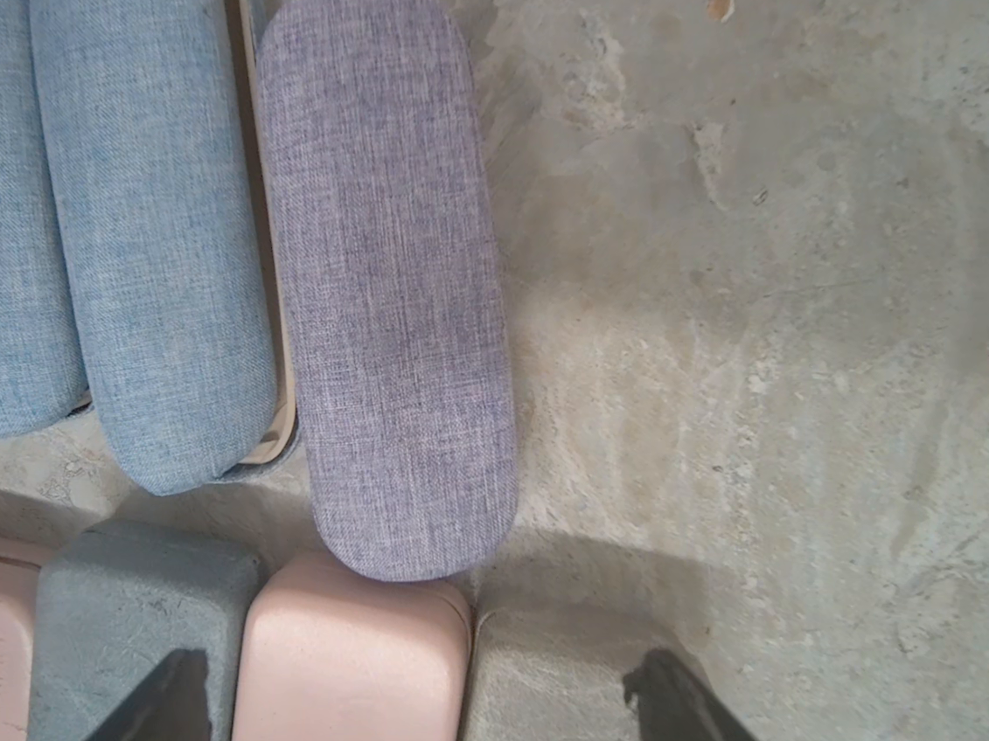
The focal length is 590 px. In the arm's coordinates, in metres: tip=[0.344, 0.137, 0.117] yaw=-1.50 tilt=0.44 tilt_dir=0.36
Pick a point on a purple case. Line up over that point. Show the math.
Purple case: pixel (383, 285)
Where the gripper would land: (455, 517)
Gap right in the picture ≈ -0.020 m
Gap up in the picture ≈ 0.062 m
Picture right, in the arm's axes = (cos(yaw), sin(yaw)) = (cos(-1.50), sin(-1.50)) = (0.071, -0.997)
Picture up, in the arm's axes = (-sin(yaw), cos(yaw)) = (0.997, 0.071)
Move = gap right × picture right + gap up × picture up = -0.020 × (0.071, -0.997) + 0.062 × (0.997, 0.071) = (0.060, 0.024) m
New position = tip + move = (0.344, 0.137) + (0.060, 0.024) = (0.404, 0.161) m
Distance to move = √(0.060² + 0.024²) = 0.065 m
Lined up before moving (within 0.02 m)? 0.065 ≥ 0.02, so no
